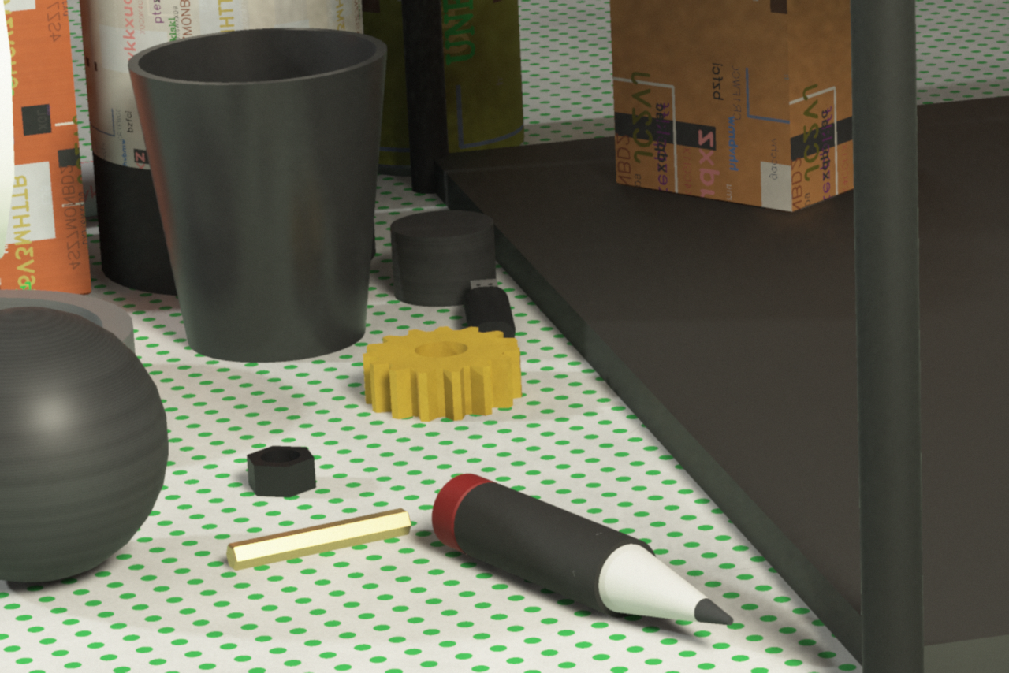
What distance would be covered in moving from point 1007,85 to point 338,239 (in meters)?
0.384

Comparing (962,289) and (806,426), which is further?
(962,289)

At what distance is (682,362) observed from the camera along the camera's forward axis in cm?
96.8

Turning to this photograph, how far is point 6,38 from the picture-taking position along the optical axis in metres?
0.496

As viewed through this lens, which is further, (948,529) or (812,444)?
(812,444)

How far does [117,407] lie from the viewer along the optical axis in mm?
835

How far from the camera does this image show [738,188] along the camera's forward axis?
3.679 feet

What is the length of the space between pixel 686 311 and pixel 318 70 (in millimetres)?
137

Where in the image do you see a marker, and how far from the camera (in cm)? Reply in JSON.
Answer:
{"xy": [564, 552], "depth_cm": 82.3}

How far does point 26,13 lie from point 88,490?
0.921ft

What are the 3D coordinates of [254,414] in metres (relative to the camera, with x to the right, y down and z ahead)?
(-0.069, 0.022, 0.979)

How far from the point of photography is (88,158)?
127.4 centimetres

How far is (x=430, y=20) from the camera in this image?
1.186 m

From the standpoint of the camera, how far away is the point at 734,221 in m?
1.105

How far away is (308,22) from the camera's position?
42.50 inches

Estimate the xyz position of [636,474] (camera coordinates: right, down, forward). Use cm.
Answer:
(3.4, 3.6, 91.7)

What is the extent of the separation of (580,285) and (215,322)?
0.108m

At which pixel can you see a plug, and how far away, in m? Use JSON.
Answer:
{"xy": [489, 308], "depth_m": 1.032}

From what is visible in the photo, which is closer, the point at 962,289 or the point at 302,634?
the point at 302,634
